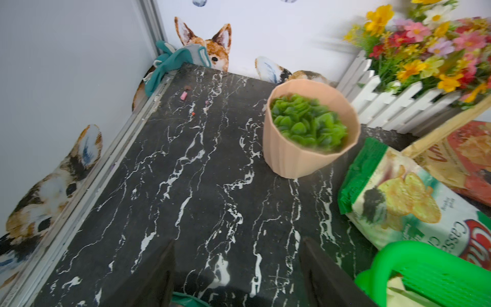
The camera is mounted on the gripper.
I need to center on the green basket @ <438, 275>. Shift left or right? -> It's right for the green basket @ <438, 275>.
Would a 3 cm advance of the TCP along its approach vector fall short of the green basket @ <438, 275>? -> yep
